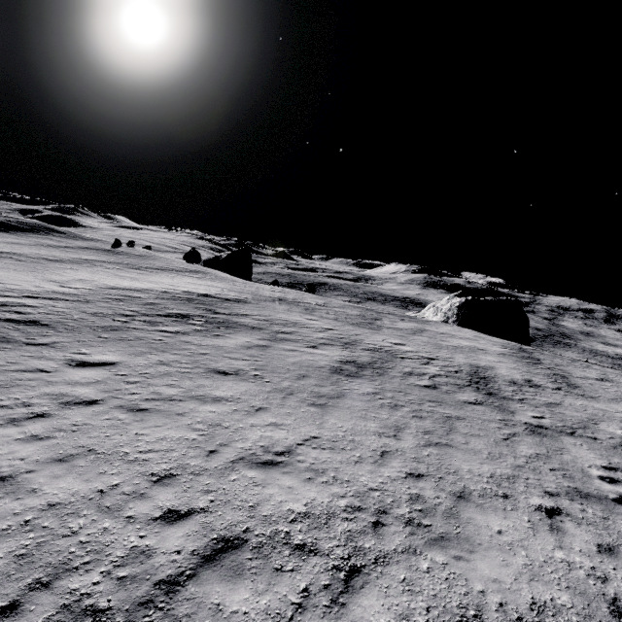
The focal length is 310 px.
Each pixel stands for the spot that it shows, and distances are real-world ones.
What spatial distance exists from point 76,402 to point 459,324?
143 feet

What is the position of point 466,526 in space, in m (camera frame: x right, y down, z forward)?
(3.38, 4.69, 6.78)

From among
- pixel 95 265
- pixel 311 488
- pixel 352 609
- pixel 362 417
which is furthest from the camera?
pixel 95 265

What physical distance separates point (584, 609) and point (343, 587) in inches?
168

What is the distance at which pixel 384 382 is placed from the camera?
15.4 metres

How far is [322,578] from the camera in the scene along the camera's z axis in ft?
16.6

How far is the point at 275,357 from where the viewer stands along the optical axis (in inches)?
634

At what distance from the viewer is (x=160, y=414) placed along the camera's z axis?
8984 mm

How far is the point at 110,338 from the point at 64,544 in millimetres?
11181

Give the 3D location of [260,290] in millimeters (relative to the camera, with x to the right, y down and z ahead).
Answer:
(-6543, -2732, 40656)

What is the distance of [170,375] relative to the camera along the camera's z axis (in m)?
11.7

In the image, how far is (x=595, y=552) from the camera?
264 inches

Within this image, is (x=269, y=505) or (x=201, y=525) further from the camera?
(x=269, y=505)

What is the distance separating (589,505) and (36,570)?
12.1 metres

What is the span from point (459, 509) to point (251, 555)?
4938 mm

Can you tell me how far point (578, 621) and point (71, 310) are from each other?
22.3 metres

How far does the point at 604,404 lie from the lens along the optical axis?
17953 mm

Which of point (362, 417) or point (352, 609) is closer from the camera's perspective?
point (352, 609)

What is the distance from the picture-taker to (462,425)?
1202 cm

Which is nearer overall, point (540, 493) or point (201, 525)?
point (201, 525)

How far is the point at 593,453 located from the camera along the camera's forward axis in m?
11.6

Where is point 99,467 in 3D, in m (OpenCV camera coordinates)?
(-4.46, 3.31, 6.56)

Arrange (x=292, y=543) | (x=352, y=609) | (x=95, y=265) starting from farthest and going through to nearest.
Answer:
(x=95, y=265) → (x=292, y=543) → (x=352, y=609)
